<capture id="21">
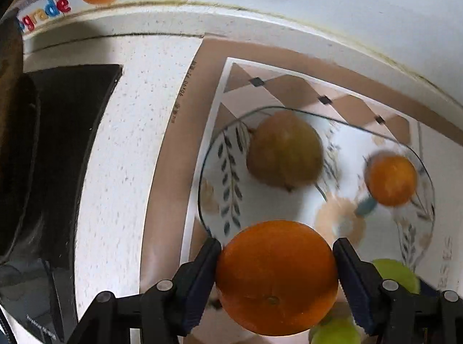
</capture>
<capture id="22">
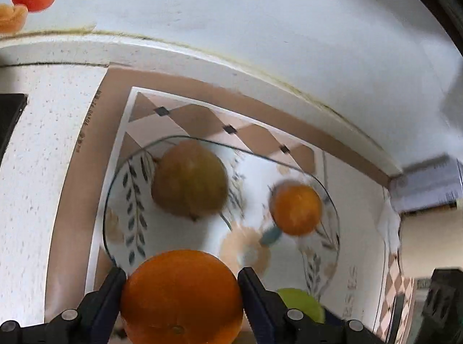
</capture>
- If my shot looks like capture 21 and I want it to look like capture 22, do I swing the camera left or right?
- Right.
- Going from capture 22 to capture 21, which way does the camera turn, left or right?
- Left.
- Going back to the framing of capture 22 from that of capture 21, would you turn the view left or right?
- Right.
